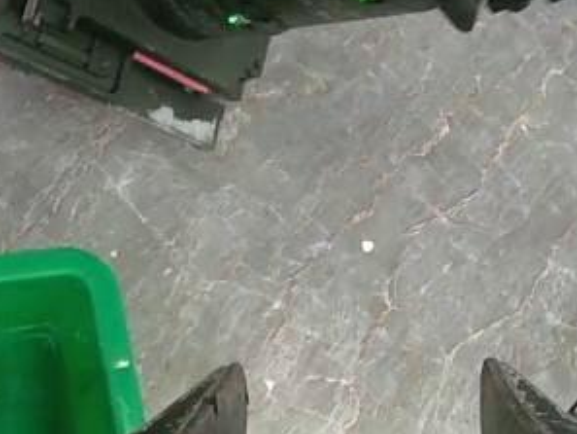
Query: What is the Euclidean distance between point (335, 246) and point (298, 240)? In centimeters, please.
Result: 2.2 cm.
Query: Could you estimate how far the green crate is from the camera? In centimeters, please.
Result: 29.9 cm.
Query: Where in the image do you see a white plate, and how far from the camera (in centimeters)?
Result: Can't see any white plate.
